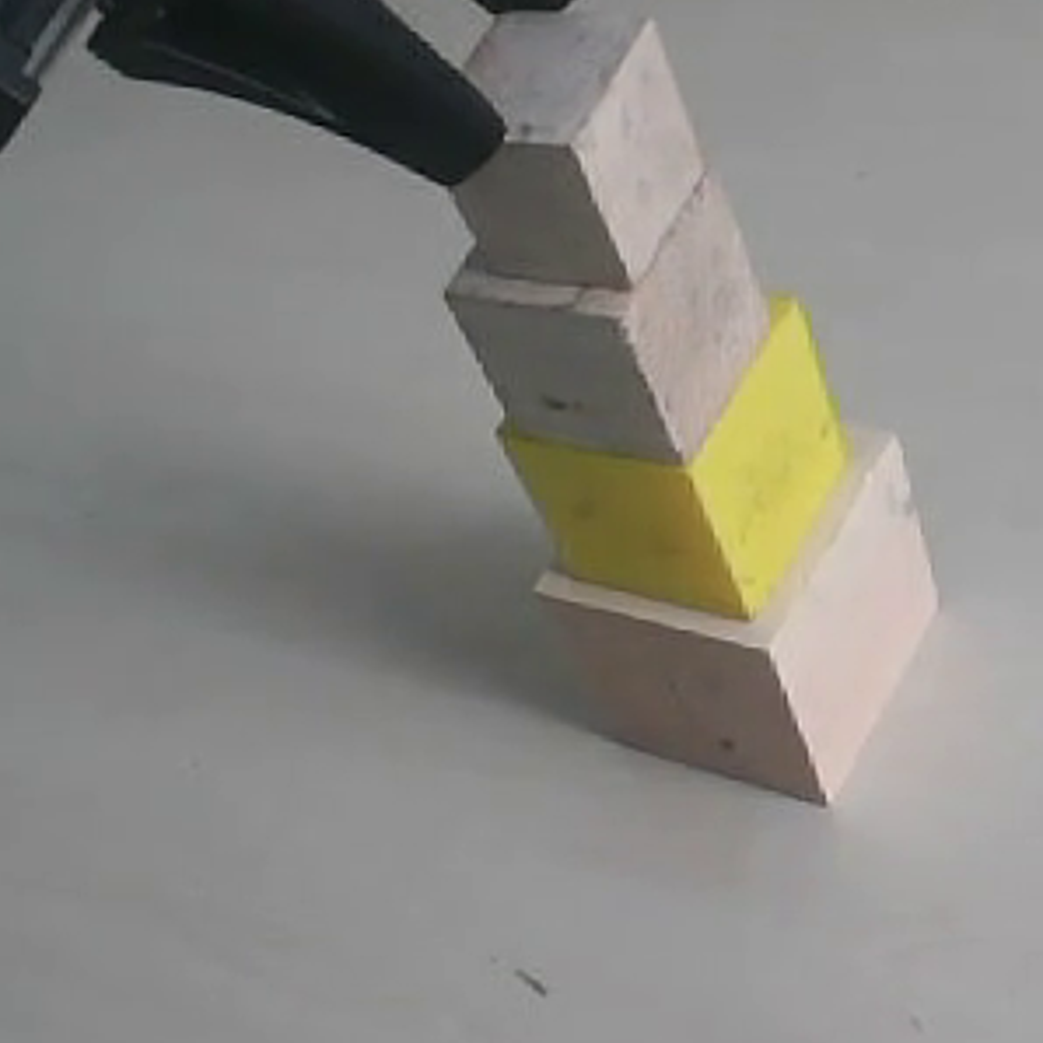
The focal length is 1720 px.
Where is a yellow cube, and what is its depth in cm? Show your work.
Position in the image: (701, 533)
Edge pixels: (559, 556), (837, 422)
Size in the image = sqrt((837 - 559)^2 + (556 - 422)^2) = 309 px
Physical size ≈ 8.4 cm
Depth = focal length * physical size / size in the image = 1720 * 8.4 / 309 = 46.8 cm
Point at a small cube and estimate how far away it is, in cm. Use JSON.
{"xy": [586, 187], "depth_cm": 35.7}
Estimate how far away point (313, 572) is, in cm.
64.6
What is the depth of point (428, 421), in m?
0.677
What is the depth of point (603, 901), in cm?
52.5
